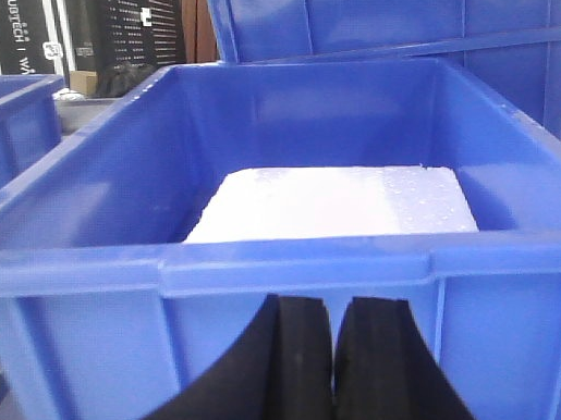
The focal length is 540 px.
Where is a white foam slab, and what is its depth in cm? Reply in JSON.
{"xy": [332, 202], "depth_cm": 49.9}
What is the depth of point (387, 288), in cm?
25.2
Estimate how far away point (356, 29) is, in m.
0.660
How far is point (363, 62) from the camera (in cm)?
65.8
